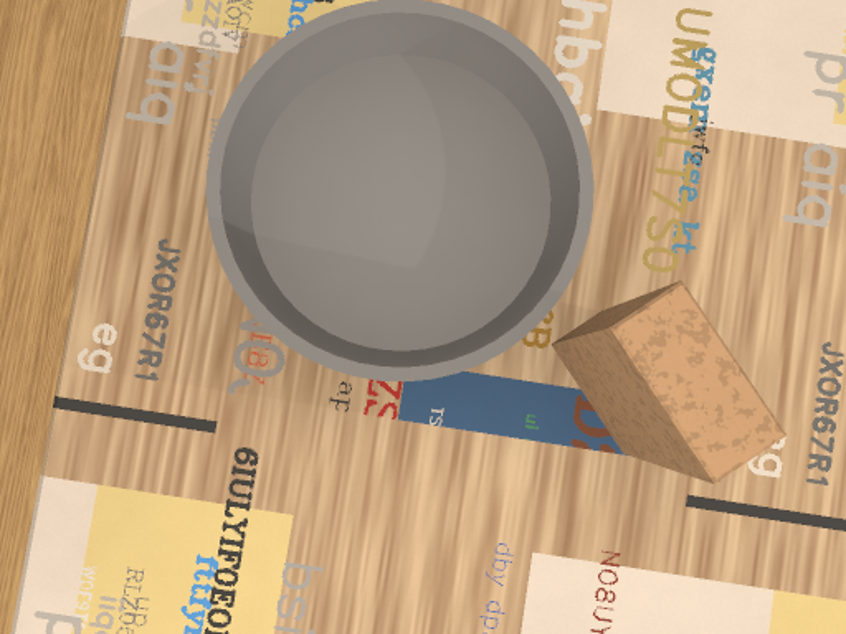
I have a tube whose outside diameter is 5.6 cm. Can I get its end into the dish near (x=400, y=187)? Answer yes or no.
yes

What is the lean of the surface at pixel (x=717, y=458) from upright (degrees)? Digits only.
90

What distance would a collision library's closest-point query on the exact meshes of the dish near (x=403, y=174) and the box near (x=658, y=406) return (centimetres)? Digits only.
0.8

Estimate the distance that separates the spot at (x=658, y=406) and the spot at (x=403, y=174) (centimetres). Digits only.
12.0

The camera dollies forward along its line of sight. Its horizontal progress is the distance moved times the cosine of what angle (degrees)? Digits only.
86

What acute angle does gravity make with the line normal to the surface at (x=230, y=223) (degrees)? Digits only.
76

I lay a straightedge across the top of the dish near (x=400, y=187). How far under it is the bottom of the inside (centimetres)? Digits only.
2.0

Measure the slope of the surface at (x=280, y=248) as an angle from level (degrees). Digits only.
0

